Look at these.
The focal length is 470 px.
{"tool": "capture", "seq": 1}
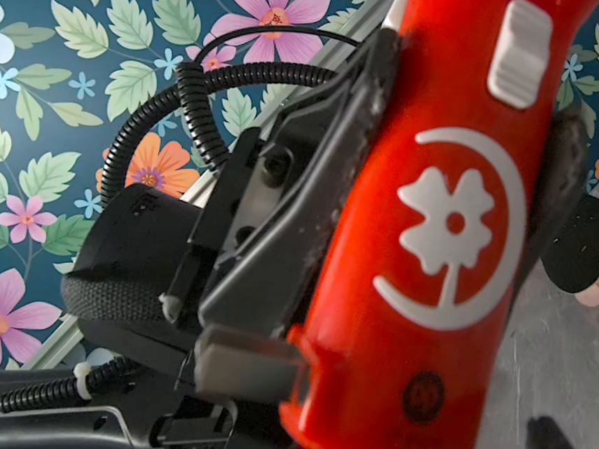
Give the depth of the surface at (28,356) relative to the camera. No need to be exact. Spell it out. Seven hundred fifty-three millimetres.
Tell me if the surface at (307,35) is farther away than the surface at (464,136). Yes.
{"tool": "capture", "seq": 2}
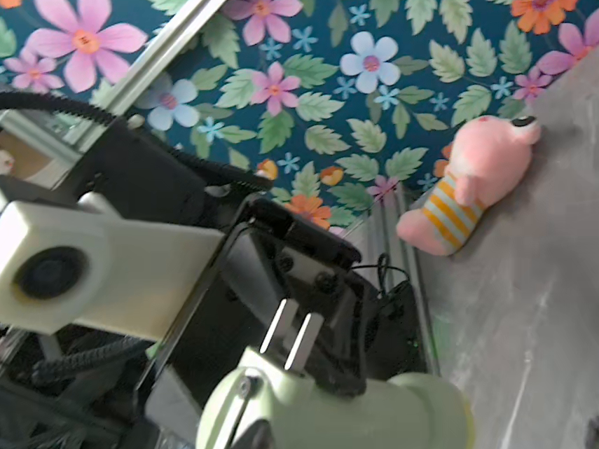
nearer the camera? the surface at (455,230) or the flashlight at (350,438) The flashlight at (350,438).
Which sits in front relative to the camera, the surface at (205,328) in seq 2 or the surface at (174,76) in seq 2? The surface at (205,328) in seq 2.
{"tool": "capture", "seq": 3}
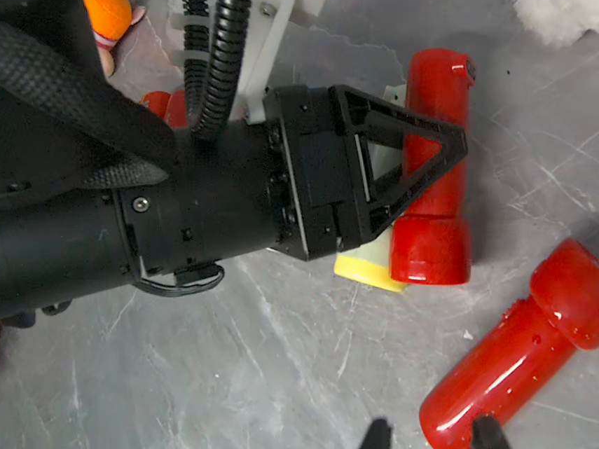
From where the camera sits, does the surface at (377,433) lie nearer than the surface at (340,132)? Yes.
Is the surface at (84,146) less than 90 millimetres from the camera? No.
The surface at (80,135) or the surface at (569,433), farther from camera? The surface at (569,433).
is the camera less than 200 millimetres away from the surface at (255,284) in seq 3 No.
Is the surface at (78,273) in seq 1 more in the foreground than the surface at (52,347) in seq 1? Yes.
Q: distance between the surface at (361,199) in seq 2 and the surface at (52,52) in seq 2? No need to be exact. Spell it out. Four hundred fifty-six millimetres.
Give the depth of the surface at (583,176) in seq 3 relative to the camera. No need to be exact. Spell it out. Two hundred thirty-seven millimetres.
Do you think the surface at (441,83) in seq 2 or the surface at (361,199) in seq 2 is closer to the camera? The surface at (441,83) in seq 2.
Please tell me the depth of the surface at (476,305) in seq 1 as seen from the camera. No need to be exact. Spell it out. Seventy-six millimetres.
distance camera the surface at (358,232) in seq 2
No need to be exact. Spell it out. Seven hundred eighty-four millimetres.
